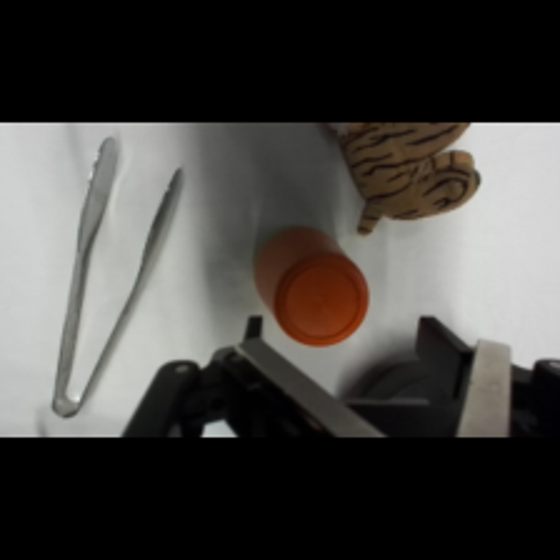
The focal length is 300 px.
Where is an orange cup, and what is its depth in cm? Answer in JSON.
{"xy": [311, 288], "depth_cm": 18.5}
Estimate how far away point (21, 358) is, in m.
0.265
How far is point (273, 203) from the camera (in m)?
0.260
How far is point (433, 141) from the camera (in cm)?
19.6
